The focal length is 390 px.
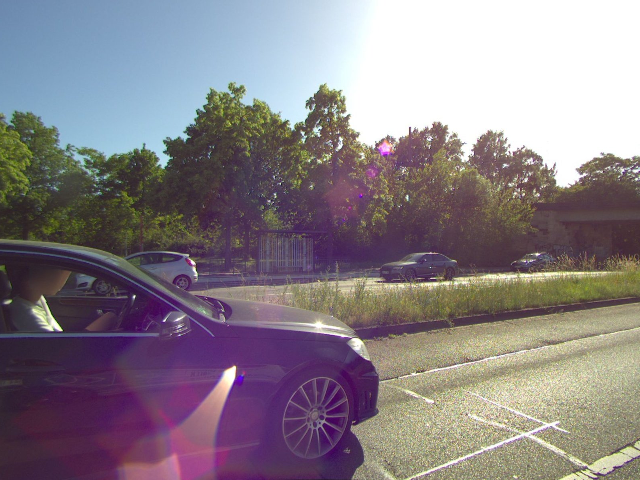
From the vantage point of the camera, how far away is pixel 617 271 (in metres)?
13.6

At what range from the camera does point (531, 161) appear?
55.5m

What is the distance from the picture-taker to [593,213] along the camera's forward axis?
40833 millimetres

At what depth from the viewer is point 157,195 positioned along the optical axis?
23309mm

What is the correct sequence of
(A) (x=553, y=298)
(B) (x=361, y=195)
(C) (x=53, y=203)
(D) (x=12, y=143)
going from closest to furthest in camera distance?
(A) (x=553, y=298), (D) (x=12, y=143), (B) (x=361, y=195), (C) (x=53, y=203)

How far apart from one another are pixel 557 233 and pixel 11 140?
154 ft

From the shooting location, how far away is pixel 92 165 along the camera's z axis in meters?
48.1

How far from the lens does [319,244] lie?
1443 inches

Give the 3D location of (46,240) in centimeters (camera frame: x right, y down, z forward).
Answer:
(-3818, 4, 5541)

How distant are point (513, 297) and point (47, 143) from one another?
1936 inches

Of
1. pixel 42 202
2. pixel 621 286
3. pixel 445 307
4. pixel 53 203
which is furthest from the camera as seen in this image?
pixel 53 203

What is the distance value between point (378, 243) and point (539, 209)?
57.7 feet

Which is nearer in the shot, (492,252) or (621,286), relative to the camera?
(621,286)

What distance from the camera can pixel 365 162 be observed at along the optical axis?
30.2 m

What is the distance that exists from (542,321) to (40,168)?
53.1 m

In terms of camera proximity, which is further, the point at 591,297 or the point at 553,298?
the point at 591,297

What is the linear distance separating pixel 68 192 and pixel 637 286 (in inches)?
2074

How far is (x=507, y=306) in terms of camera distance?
853 cm

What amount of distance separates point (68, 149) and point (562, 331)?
1969 inches

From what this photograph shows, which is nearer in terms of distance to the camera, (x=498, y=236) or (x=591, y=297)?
(x=591, y=297)

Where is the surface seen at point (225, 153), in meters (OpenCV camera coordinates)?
(-5.96, -5.23, 24.79)

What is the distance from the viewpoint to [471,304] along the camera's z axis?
801 cm

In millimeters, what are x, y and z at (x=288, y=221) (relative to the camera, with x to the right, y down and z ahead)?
(-3164, -1817, 39493)
